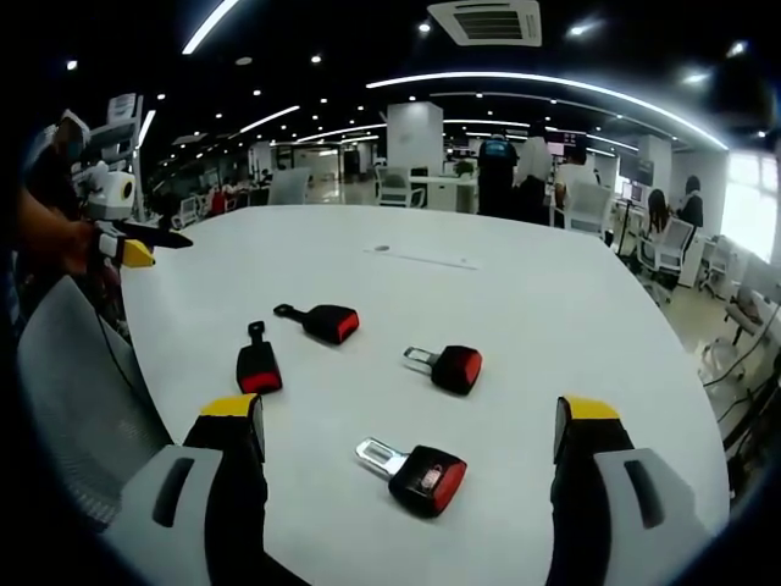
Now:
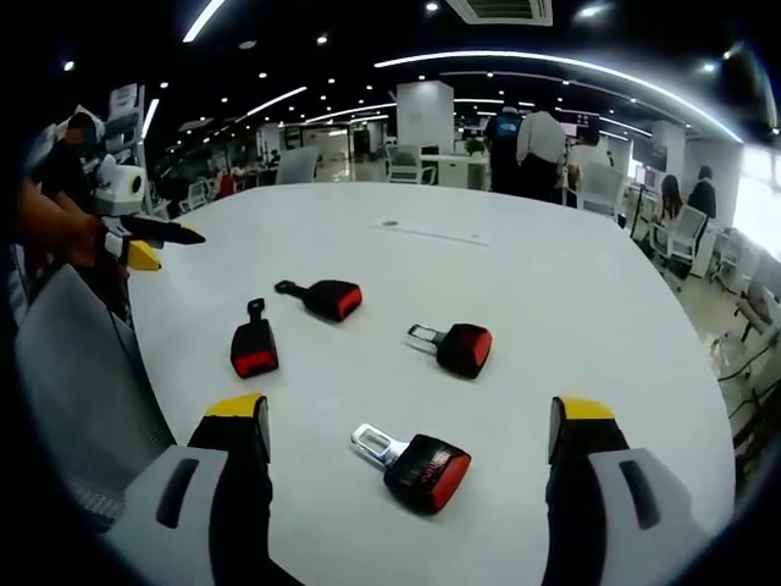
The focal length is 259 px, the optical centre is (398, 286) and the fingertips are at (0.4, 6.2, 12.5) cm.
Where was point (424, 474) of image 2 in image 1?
[425, 480]
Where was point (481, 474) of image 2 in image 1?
[478, 480]
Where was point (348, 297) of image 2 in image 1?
[346, 321]
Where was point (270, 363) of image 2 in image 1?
[274, 383]
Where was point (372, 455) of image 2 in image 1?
[376, 466]
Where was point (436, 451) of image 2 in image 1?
[435, 459]
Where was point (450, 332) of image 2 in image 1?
[443, 354]
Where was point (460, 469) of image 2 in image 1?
[458, 475]
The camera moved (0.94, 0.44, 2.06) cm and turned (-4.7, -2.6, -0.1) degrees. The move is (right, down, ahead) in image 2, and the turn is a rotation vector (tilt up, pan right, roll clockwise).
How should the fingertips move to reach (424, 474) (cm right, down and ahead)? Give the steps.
In image 1: (425, 480)
Lens distortion: too large to triangulate
Depth ≈ 13.9 cm
Right of the camera ≈ 1.7 cm
Down from the camera ≈ 12.6 cm
Offset = (right, down, depth) - fingertips = (1.7, 12.6, 13.9) - (0.4, 6.2, 12.5) = (1.3, 6.4, 1.4) cm
Would closing now pinch that exact spot? no
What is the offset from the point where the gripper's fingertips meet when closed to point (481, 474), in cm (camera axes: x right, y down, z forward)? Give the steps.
In image 1: (478, 480)
Lens distortion: too large to triangulate
Depth ≈ 15.4 cm
Right of the camera ≈ 6.4 cm
Down from the camera ≈ 14.6 cm
Offset = (right, down, depth) - fingertips = (6.4, 14.6, 15.4) - (0.4, 6.2, 12.5) = (6.0, 8.4, 2.9) cm
Would closing now pinch that exact spot? no
